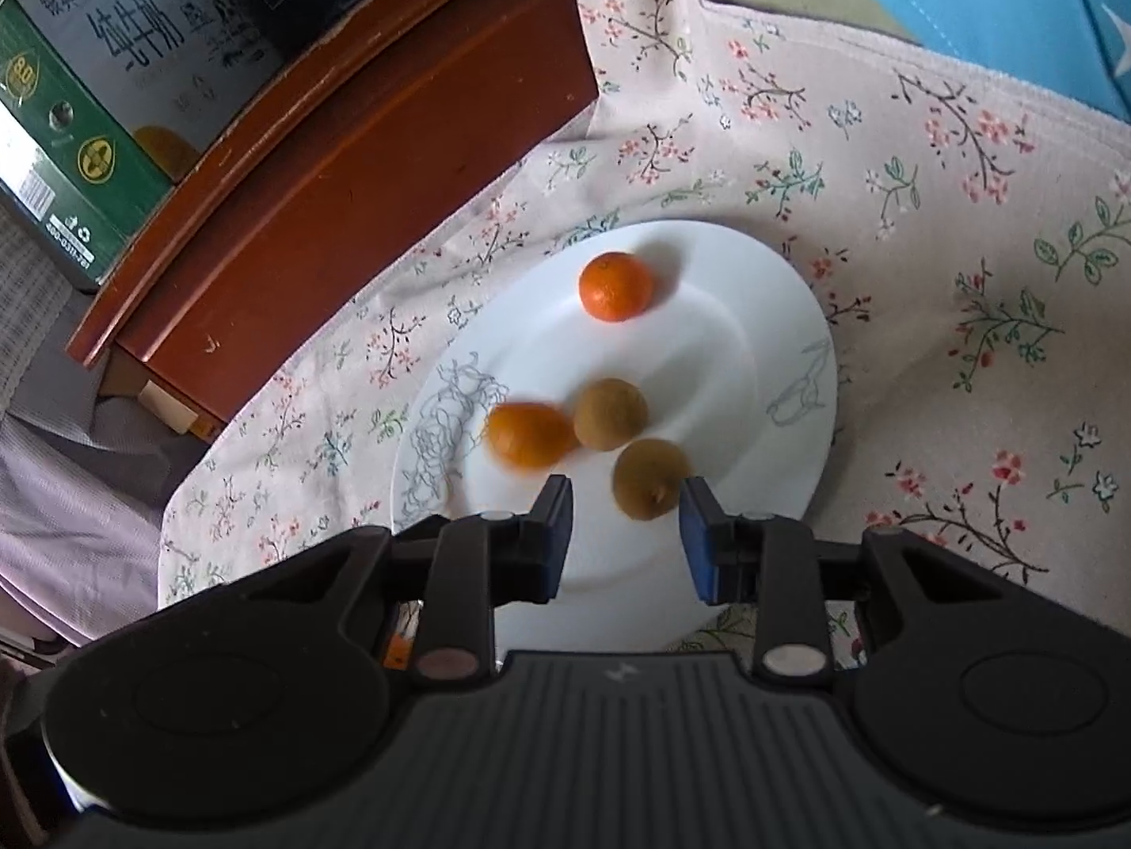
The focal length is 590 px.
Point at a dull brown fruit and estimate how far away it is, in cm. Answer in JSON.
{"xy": [612, 411], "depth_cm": 21.7}
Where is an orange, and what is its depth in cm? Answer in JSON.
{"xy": [617, 285], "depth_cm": 25.1}
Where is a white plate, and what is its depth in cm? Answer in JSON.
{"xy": [731, 357], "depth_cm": 22.7}
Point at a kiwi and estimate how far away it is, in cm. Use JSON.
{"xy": [660, 457], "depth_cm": 19.1}
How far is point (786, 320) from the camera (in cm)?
21.5
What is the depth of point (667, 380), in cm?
23.8
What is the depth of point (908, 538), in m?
0.08
